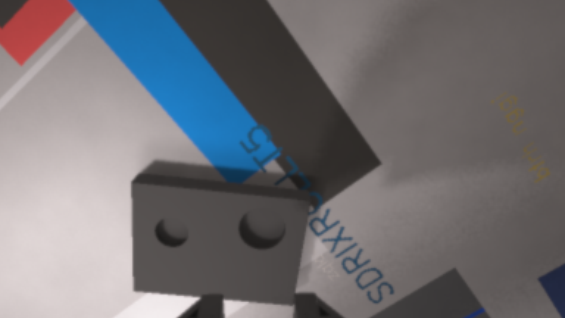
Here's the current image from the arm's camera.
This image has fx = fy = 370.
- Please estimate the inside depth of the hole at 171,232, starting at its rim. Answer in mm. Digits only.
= 4
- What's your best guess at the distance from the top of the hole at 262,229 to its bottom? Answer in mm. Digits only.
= 5
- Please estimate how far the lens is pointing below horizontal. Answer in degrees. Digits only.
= 73
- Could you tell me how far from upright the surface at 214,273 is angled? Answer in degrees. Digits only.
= 90
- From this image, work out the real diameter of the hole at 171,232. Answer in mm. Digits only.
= 14
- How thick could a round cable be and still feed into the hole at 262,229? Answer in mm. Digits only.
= 20
